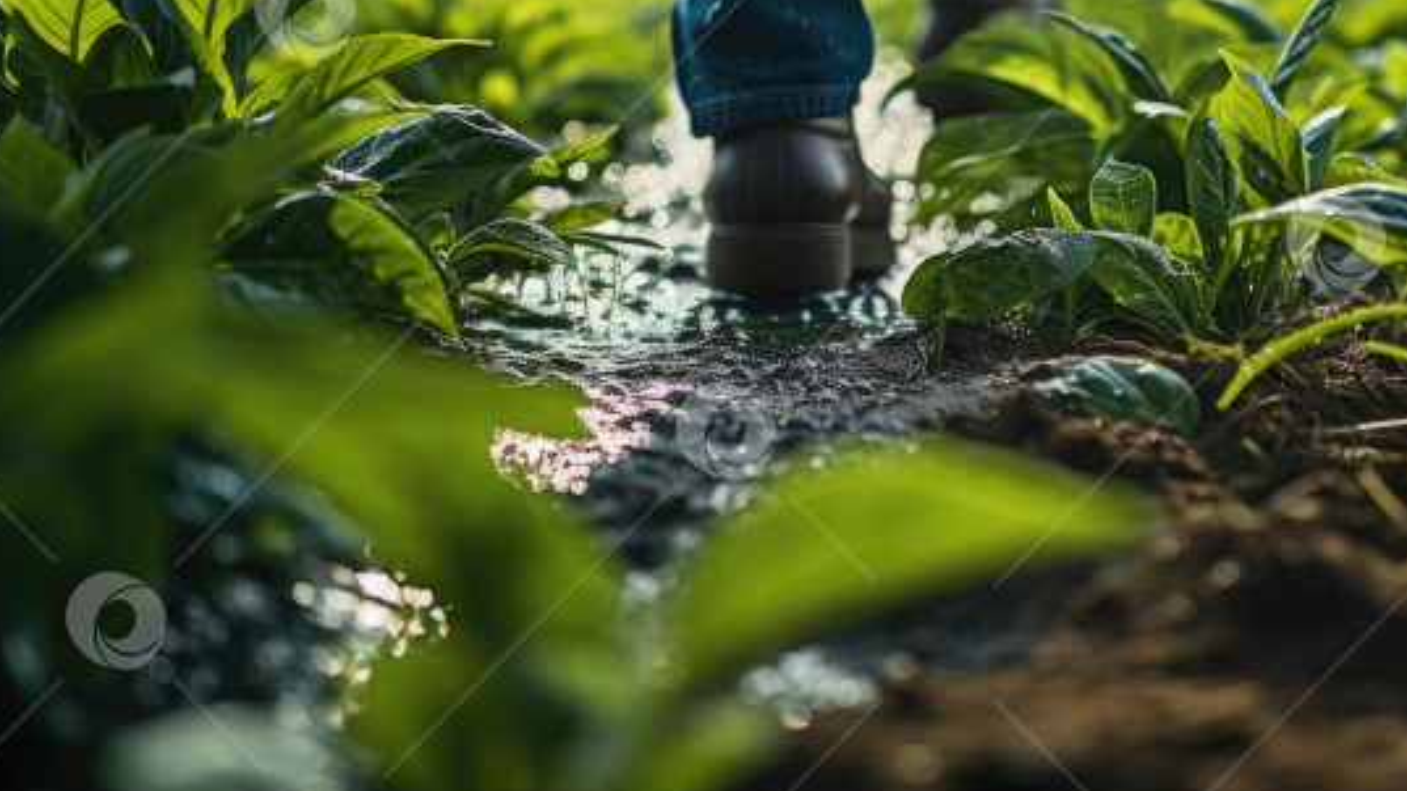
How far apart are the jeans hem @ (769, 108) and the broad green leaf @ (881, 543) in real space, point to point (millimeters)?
roughly 566 mm
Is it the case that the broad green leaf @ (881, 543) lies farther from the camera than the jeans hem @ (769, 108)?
no
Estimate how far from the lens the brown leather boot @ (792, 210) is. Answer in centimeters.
Estimated at 100.6 cm.
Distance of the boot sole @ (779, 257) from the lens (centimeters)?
It's about 100.7 cm away.
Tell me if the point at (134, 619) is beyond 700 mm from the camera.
no
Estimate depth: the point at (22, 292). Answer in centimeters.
The camera is 54.2 cm from the point at (22, 292).
